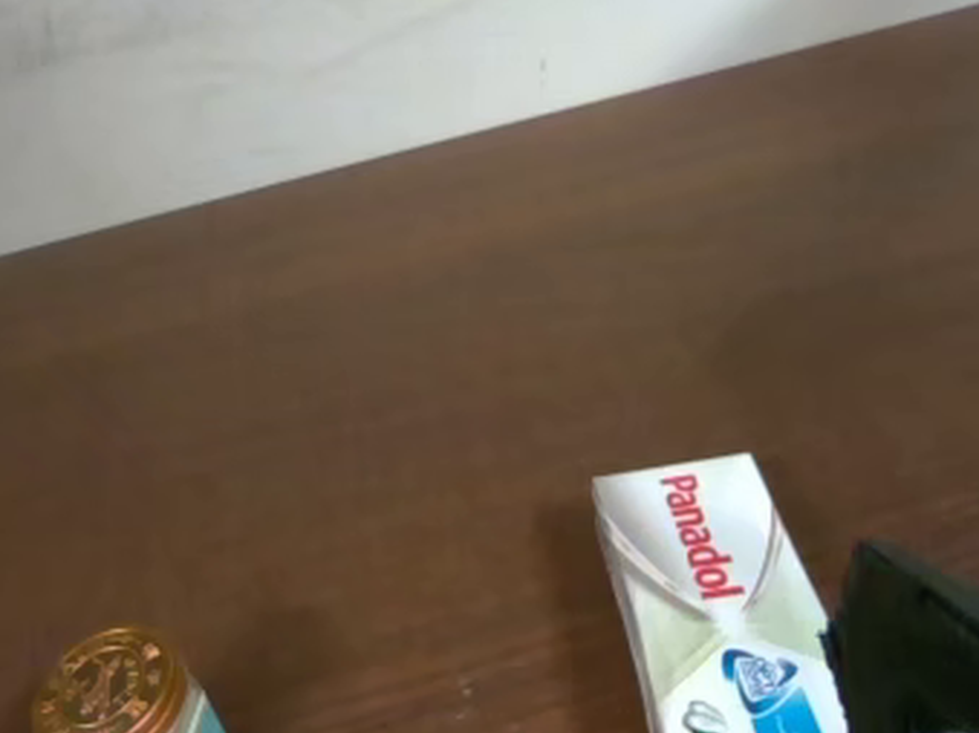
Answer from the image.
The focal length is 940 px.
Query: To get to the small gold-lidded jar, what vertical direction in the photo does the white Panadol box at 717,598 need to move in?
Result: down
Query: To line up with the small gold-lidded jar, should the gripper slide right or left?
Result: left
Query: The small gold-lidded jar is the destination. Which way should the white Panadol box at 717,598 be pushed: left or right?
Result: left
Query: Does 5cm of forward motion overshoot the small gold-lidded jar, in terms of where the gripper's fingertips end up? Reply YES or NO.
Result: NO
